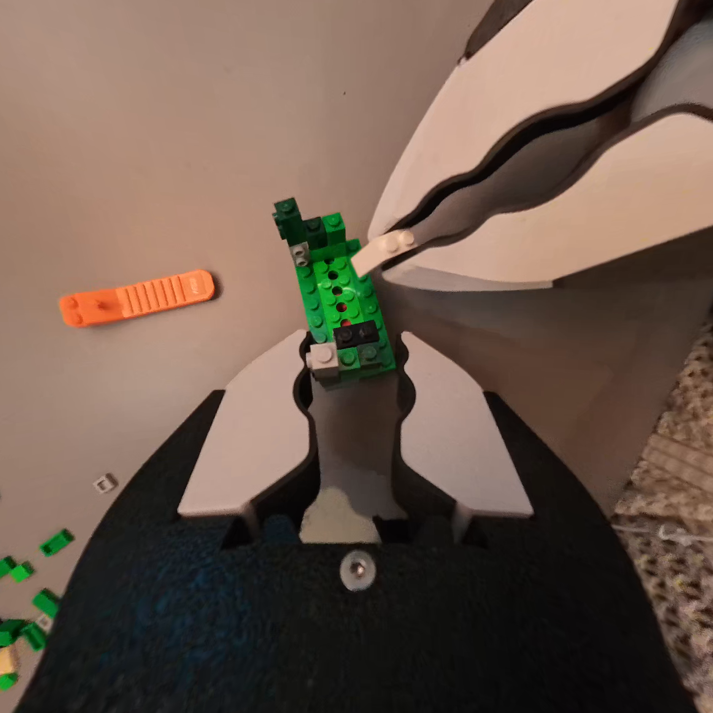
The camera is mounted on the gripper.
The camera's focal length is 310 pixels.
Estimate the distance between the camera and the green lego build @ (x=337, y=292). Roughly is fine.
14 cm

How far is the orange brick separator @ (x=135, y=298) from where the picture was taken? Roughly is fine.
15 cm

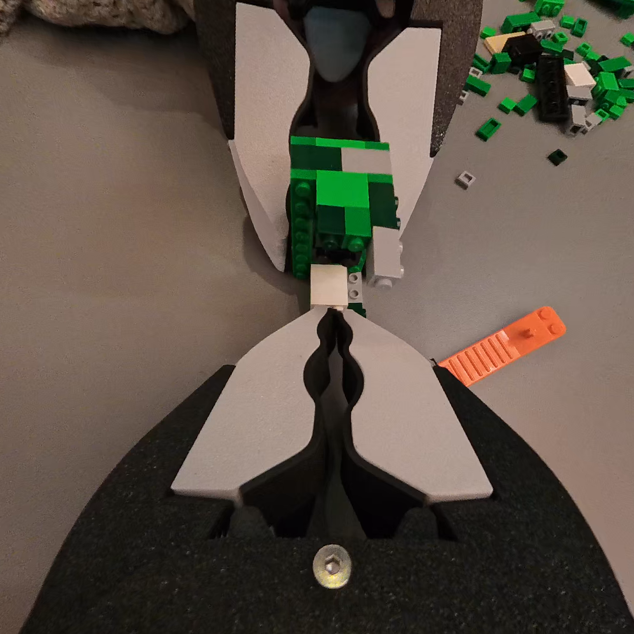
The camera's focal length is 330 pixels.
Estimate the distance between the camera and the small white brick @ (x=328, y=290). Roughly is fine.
13 cm

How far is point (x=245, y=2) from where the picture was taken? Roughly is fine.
12 cm

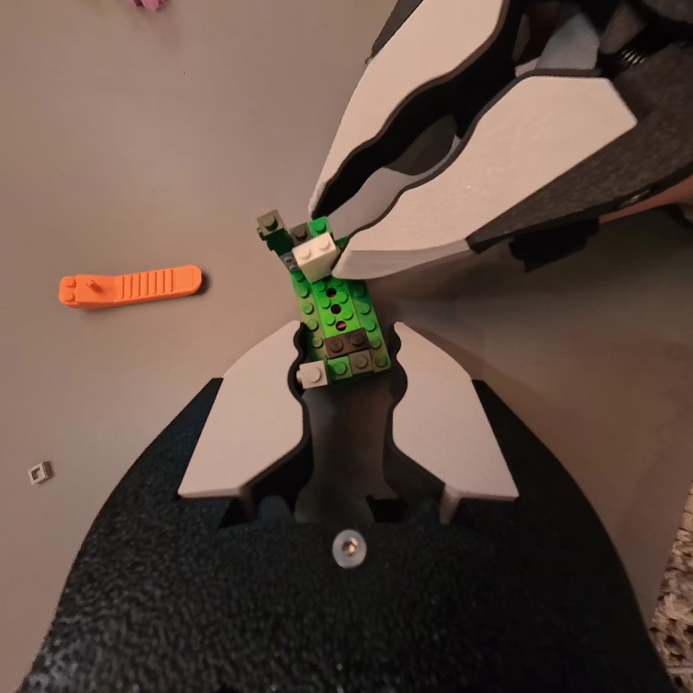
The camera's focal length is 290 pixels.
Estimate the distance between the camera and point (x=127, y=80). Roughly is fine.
19 cm

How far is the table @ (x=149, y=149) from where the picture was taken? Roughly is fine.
18 cm

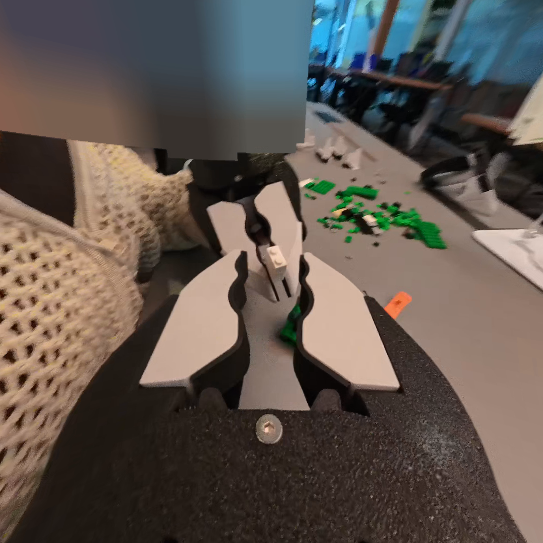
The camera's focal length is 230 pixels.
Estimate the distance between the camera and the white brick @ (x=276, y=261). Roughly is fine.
14 cm

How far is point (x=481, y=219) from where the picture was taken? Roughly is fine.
48 cm

